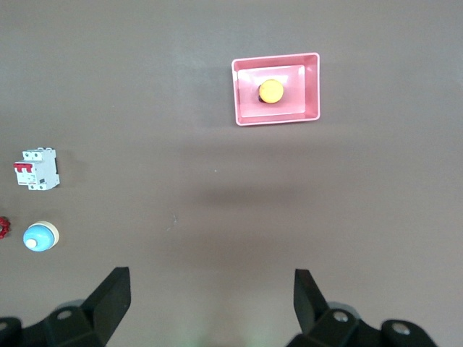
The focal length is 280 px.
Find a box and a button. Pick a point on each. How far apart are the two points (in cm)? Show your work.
Box: pixel (312, 87), depth ≈ 49.4 cm
Button: pixel (270, 92), depth ≈ 45.5 cm
Offset across the image ≈ 8.1 cm
Depth offset = 49.4 − 45.5 = 3.9 cm
Straight-line distance = √(offset across the image² + depth offset²) = √(8.1² + 3.9²) = 9.0 cm
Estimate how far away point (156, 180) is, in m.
0.585
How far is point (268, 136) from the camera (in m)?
0.560
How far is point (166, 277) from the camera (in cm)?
64.2
